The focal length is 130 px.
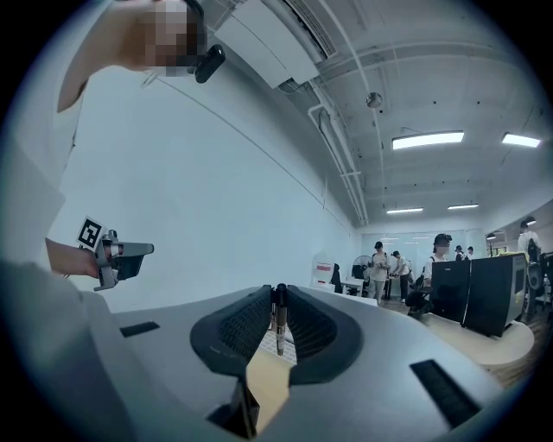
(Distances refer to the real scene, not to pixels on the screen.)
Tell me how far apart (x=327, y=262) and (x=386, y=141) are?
2.912m

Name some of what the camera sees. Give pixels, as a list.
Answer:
- pen [279, 315]

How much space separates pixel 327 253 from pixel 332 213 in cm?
115.3

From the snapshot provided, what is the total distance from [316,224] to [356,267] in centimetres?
401.1

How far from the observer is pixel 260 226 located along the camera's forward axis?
3.732ft

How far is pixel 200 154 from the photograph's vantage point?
738 millimetres

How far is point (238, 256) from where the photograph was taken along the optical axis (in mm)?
954

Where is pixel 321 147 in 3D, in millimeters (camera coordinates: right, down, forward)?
(900, -1514, 2372)

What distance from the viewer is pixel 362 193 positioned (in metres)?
2.814

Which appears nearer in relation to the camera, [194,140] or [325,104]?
[194,140]

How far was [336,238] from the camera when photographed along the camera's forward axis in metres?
2.943

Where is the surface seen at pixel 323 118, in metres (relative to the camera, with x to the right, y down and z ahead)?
(0.593, -1.328, 1.376)

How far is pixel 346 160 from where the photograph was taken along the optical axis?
81.92 inches

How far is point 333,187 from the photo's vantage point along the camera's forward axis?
296.2 centimetres

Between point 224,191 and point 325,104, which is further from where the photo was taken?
point 325,104

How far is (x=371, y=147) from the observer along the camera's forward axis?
2438 millimetres

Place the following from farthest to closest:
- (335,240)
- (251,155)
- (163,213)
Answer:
1. (335,240)
2. (251,155)
3. (163,213)

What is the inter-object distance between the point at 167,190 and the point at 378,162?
4.248 meters
